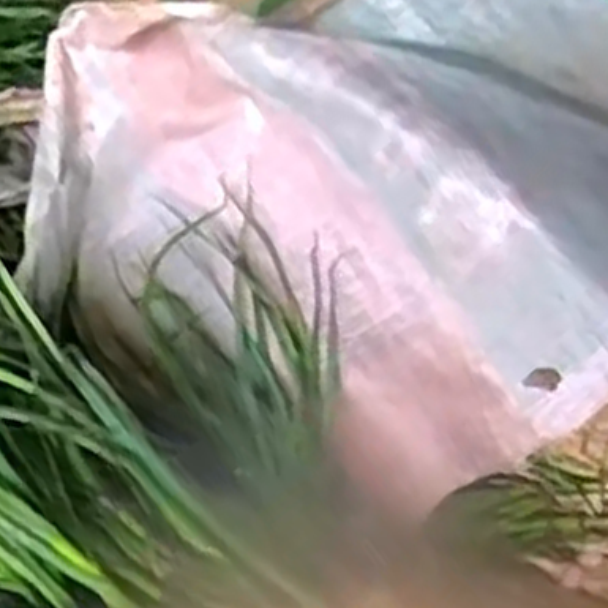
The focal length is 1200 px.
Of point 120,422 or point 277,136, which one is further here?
point 277,136

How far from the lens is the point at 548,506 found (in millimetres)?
765

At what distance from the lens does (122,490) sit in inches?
25.65

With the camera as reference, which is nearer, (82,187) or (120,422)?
(120,422)

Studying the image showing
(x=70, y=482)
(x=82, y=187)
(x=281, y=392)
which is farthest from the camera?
(x=82, y=187)

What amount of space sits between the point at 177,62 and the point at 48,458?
386mm

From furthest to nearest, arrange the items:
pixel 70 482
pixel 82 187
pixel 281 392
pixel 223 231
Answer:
pixel 82 187 → pixel 223 231 → pixel 281 392 → pixel 70 482

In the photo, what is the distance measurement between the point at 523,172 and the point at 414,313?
116mm

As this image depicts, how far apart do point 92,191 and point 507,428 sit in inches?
17.02

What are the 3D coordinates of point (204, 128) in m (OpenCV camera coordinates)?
(-0.074, -0.130, 0.918)

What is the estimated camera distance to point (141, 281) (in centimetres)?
93.1

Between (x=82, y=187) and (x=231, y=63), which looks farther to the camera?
(x=82, y=187)

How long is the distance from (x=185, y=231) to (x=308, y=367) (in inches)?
6.51

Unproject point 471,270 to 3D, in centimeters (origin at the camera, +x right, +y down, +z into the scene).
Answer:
(10.9, -2.2, 78.4)

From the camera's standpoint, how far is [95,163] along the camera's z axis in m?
1.02

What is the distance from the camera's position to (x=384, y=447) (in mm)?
738

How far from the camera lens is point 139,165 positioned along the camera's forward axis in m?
0.95

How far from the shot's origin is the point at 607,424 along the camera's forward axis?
0.77 metres

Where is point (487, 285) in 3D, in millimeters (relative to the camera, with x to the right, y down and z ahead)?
(119, -12, 776)

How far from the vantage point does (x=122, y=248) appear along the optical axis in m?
0.95

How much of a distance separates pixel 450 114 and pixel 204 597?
363mm

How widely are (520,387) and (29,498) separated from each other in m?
0.31

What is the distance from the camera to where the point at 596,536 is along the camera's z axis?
0.77 m
